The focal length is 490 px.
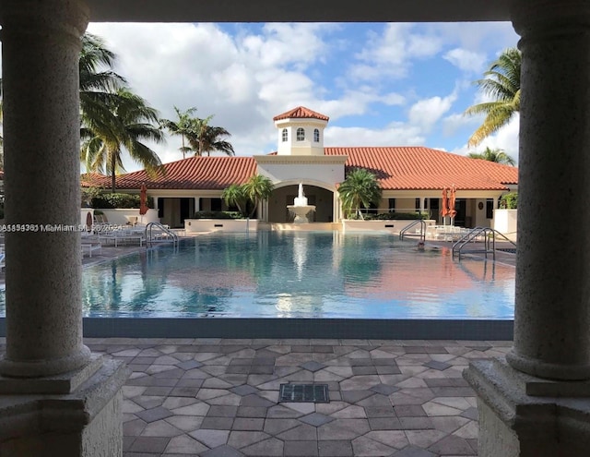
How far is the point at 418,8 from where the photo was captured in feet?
9.36

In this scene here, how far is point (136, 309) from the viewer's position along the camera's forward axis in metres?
7.21

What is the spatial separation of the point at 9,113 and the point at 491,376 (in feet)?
9.17

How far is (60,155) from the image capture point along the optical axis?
2443 mm

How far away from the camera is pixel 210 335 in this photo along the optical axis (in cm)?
566

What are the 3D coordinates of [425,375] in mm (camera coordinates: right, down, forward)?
(1172, 1317, 4371)

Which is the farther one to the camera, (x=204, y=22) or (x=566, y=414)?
(x=204, y=22)

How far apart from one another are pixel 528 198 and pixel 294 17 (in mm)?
1767

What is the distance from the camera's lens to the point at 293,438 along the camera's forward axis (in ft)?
10.6

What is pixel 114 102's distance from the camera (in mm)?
23531

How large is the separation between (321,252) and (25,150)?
44.7 ft

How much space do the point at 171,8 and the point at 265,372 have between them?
3.10m

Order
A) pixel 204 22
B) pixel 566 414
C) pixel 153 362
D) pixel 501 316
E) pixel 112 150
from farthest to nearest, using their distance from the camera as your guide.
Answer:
1. pixel 112 150
2. pixel 501 316
3. pixel 153 362
4. pixel 204 22
5. pixel 566 414

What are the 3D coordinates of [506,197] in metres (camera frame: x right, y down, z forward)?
(11.11, -1.65, 25.56)

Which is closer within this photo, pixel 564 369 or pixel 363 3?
pixel 564 369

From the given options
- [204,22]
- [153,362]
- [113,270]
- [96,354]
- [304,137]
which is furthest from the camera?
[304,137]

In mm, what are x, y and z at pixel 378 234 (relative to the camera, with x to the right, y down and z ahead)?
(4283, 331, 24984)

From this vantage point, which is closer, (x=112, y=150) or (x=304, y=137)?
(x=112, y=150)

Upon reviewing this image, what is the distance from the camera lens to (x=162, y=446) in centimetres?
311

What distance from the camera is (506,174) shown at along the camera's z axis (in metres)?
31.6

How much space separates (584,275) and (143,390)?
3329mm

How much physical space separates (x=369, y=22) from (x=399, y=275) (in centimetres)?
823

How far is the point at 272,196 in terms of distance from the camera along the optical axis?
3400 cm
